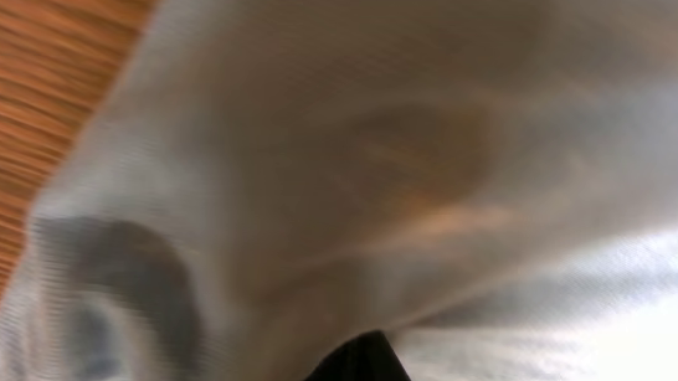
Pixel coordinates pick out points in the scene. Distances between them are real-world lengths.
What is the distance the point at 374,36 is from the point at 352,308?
0.060m

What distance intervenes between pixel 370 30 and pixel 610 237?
6.1 centimetres

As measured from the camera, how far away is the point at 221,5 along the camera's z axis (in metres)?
0.069

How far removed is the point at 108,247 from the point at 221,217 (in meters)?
0.031

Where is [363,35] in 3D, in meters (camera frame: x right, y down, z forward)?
(0.004, -0.026, 0.068)

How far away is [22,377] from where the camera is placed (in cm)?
12.1

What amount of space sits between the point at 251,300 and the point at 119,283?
0.110 ft

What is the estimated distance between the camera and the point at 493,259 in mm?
83

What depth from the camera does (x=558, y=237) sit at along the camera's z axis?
78mm

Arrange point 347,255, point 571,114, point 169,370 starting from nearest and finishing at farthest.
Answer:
point 571,114, point 347,255, point 169,370

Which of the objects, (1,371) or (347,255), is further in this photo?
(1,371)

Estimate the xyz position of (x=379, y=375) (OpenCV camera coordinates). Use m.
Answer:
(0.007, 0.031, 0.066)

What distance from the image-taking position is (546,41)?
0.064 meters

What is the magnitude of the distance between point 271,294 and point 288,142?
0.039 metres

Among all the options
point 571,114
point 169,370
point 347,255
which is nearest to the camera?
point 571,114

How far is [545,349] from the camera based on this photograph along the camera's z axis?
9.0 cm

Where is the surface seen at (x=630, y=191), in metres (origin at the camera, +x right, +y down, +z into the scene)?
(0.054, 0.000, 0.072)

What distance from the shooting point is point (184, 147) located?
83 mm

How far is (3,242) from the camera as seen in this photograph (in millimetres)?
102

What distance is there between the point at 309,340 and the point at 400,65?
69 mm

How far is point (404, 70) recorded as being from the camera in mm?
70

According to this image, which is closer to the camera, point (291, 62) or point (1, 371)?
point (291, 62)

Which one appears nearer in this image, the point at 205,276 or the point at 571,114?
the point at 571,114
